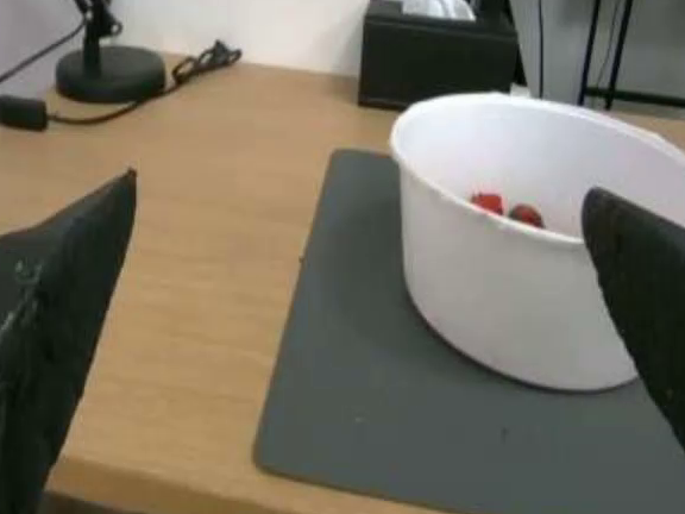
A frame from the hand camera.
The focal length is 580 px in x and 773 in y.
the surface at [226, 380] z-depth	39.6 cm
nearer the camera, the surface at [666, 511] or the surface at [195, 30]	The surface at [666, 511]
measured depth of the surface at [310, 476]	34.3 cm
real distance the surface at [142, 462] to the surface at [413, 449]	16.3 cm
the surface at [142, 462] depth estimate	34.5 cm
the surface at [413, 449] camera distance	36.1 cm
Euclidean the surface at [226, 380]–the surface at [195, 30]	63.7 cm
